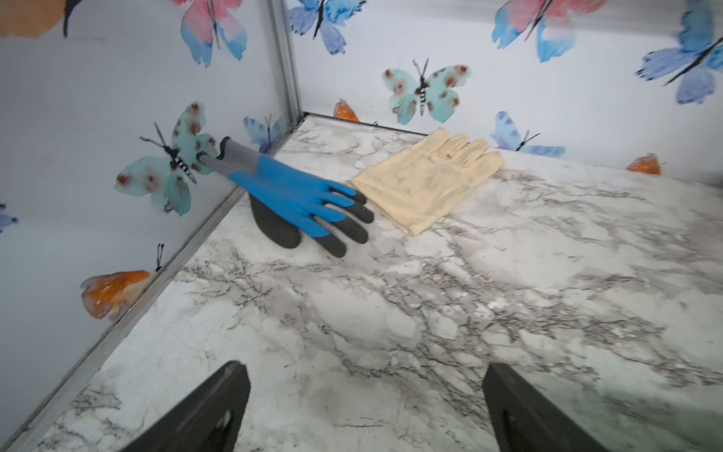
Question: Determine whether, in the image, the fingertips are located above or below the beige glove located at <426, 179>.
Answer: Below

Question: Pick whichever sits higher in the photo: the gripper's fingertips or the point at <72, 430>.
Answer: The gripper's fingertips

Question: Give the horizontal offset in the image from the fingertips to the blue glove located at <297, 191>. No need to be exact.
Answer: Left by 9 centimeters

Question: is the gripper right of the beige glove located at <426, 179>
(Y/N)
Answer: N

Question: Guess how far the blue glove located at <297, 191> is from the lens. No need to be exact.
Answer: 33 centimeters

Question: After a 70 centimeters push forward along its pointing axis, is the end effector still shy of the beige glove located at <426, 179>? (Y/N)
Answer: N

